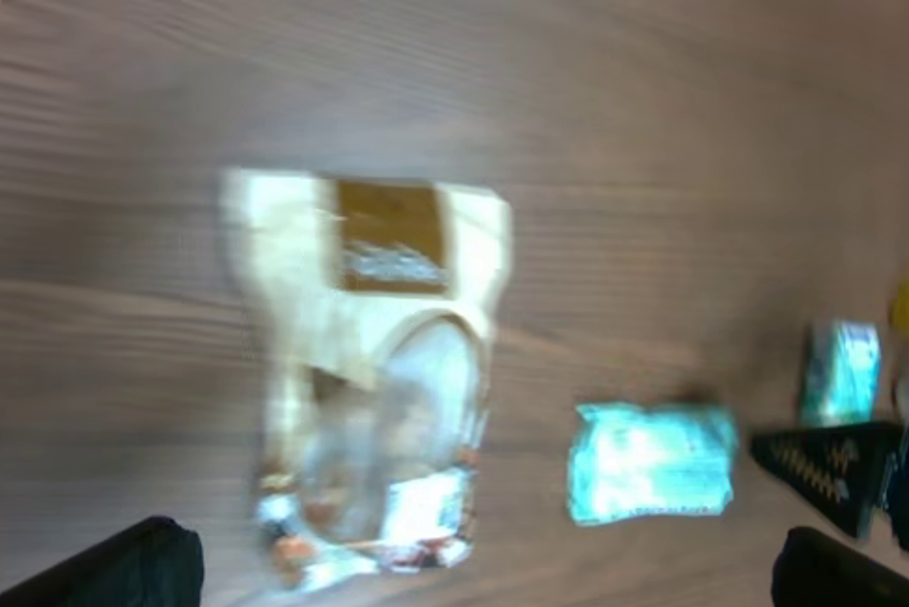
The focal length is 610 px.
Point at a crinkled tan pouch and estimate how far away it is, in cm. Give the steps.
Location: (374, 260)
Edge pixels: (368, 182), (368, 572)
Size in the image = 572 − 182 = 390 px
Real size ≈ 21.9 cm
Depth = focal length × real size ÷ size in the image = 610 × 21.9 ÷ 390 = 34.3 cm
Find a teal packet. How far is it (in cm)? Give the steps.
Location: (652, 454)
Edge pixels: (653, 409), (653, 514)
Size in the image = 514 − 409 = 105 px
Real size ≈ 7.2 cm
Depth = focal length × real size ÷ size in the image = 610 × 7.2 ÷ 105 = 41.8 cm
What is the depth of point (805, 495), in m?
0.341
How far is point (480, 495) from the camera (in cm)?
39.4
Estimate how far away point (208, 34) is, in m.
0.301
